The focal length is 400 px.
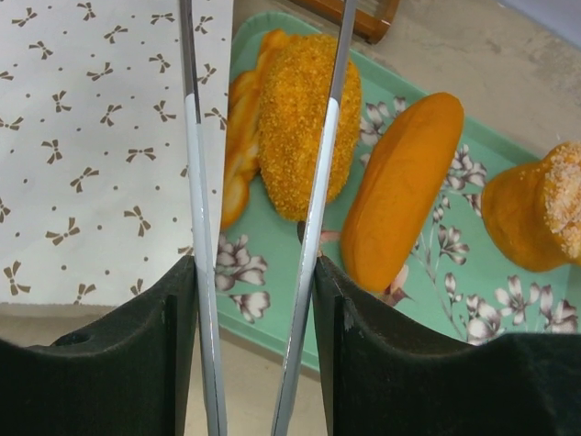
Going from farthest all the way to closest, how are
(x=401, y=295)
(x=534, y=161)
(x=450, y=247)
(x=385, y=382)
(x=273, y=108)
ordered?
(x=534, y=161) → (x=450, y=247) → (x=401, y=295) → (x=273, y=108) → (x=385, y=382)

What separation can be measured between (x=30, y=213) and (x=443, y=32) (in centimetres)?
48.3

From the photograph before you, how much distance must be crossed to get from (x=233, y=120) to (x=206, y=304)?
0.240 meters

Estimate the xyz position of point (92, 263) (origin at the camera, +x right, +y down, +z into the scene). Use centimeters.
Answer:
(-11.1, 2.6, 21.3)

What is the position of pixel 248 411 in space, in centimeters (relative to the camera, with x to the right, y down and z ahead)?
(-3.6, 16.2, 32.6)

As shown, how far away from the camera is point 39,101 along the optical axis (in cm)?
24.4

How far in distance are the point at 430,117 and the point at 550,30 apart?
1.037 ft

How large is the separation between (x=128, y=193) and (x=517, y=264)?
0.398 metres

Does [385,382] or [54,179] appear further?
[54,179]

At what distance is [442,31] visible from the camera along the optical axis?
19.27 inches

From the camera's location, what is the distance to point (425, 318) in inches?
15.30

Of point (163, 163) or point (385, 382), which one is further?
point (163, 163)

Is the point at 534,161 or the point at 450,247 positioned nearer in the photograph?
the point at 450,247

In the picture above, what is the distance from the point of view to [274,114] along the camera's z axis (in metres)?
0.317

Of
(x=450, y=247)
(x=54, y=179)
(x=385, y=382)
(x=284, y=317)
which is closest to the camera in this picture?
(x=385, y=382)

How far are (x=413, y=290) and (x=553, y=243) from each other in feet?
0.432

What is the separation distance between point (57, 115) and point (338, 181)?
0.220 m

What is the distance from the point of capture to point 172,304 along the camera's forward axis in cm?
9.7

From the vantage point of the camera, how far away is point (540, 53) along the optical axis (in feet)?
1.740

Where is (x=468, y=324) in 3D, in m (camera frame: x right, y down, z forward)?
(0.175, 0.105, 0.402)

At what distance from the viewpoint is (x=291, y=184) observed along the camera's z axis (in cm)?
32.6

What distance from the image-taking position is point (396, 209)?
348 mm

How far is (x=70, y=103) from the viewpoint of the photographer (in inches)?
9.70
